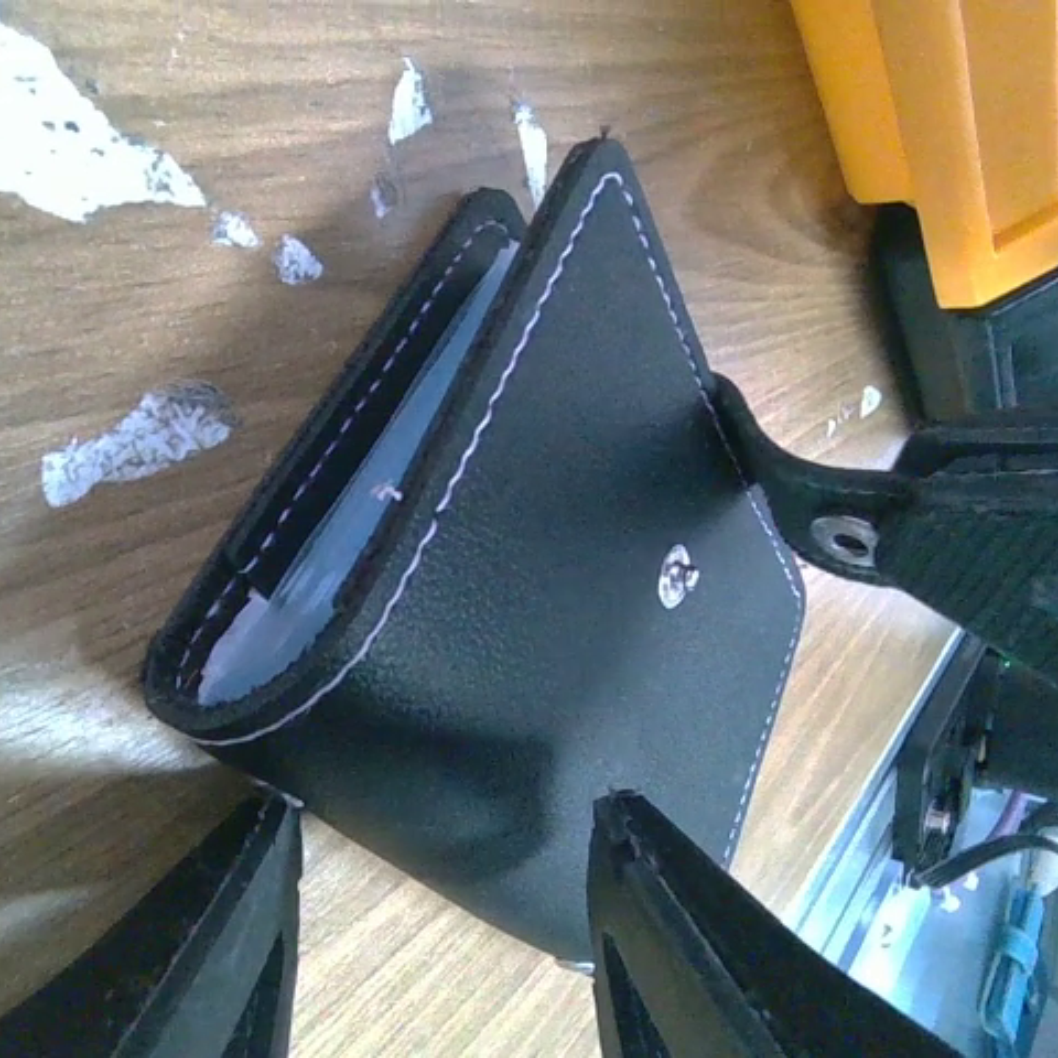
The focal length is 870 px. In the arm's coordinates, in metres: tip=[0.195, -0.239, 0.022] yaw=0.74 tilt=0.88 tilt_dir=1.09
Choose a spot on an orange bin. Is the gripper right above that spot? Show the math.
Orange bin: pixel (990, 115)
Spot straight below the gripper: (442, 848)
Gap right in the picture ≈ 0.122 m
Gap up in the picture ≈ 0.095 m
Picture right, in the arm's axes = (cos(yaw), sin(yaw)) = (cos(0.74), sin(0.74)) = (0.738, 0.674)
Picture up, in the arm's axes = (-sin(yaw), cos(yaw)) = (-0.674, 0.738)
Move = gap right · picture right + gap up · picture up = 0.122 · (0.738, 0.674) + 0.095 · (-0.674, 0.738) = (0.026, 0.152) m
Goal = tip + move = (0.195, -0.239) + (0.026, 0.152) = (0.221, -0.087) m
Distance to move = √(0.026² + 0.152²) = 0.154 m
Lined up (within 0.02 m)? 0.154 ≥ 0.02, so no
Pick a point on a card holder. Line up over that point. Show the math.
Card holder: pixel (563, 622)
Spot straight below the gripper: (442, 848)
Gap right in the picture ≈ 0.016 m
Gap up in the picture ≈ 0.023 m
Picture right, in the arm's axes = (cos(yaw), sin(yaw)) = (cos(0.74), sin(0.74)) = (0.738, 0.674)
Picture up, in the arm's axes = (-sin(yaw), cos(yaw)) = (-0.674, 0.738)
Move = gap right · picture right + gap up · picture up = 0.016 · (0.738, 0.674) + 0.023 · (-0.674, 0.738) = (-0.004, 0.028) m
Goal = tip + move = (0.195, -0.239) + (-0.004, 0.028) = (0.191, -0.211) m
Distance to move = √((-0.004)² + 0.028²) = 0.028 m
Already lined up (within 0.02 m)? 0.028 ≥ 0.02, so no
